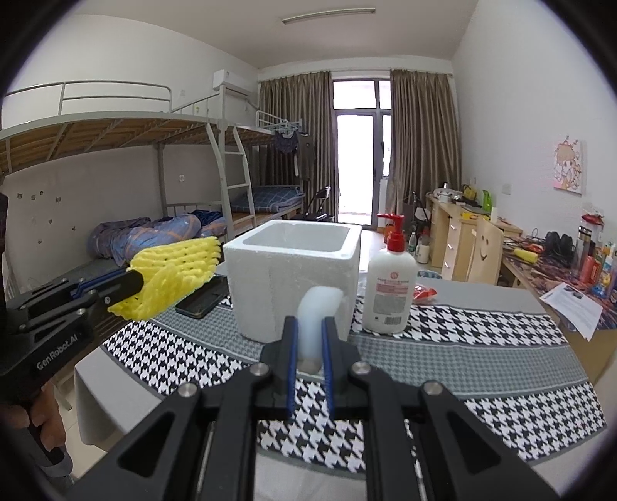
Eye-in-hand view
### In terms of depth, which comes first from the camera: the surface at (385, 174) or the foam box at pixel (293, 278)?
It's the foam box at pixel (293, 278).

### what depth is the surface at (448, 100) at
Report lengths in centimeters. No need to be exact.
The surface at (448, 100) sits about 253 cm away.

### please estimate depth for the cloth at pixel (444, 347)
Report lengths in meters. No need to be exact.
Estimated at 0.33 m.

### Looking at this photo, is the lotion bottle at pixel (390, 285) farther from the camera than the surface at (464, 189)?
nope

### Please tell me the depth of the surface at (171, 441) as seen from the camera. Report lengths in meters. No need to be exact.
0.04 m, roughly.

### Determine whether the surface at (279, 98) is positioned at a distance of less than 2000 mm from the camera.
nope

